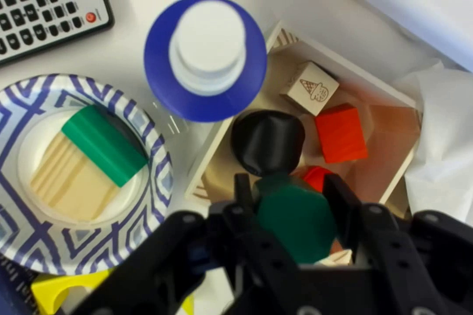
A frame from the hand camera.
If someone behind the camera can't find the green half-round block located at x=103, y=147, should I say check to the left or right of the printed wooden cube located at x=312, y=89? left
In a depth visualization where nearer surfaces are drawn brighter, which would appear brighter, the dark green block located at x=297, y=218 or the green half-round block located at x=103, y=147? the dark green block
A robot reported the pale wooden block located at x=75, y=179 as the more distant object compared with the dark green block located at x=297, y=218. Was that report accurate? yes
